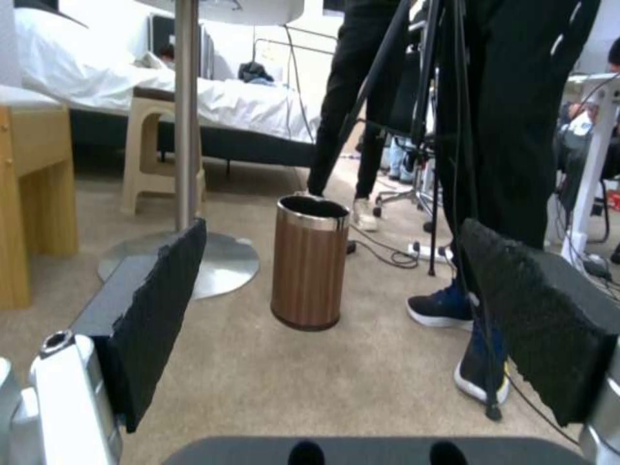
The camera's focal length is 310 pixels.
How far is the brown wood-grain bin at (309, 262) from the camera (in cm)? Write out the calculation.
Physical size ≈ 22.0 cm
Endpoints: (273, 260), (344, 265)
Size in the image = √((344 - 273)² + (265 - 260)²) = 71 px
Depth = focal length × physical size / size in the image = 310 × 22.0 / 71 = 96.1 cm
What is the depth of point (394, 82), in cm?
188.3
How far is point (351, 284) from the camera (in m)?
1.249
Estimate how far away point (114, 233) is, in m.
1.391
